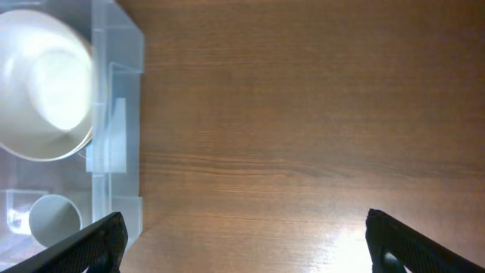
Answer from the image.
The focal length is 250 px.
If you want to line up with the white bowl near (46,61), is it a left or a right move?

Left

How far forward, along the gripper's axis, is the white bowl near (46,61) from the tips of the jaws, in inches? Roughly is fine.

13in

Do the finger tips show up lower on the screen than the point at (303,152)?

Yes

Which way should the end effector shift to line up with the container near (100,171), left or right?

Left

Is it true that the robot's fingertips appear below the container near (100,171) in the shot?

Yes

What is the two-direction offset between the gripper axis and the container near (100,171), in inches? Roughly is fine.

6in to the left / 3in down

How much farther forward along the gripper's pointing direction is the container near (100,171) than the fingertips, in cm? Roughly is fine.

16cm

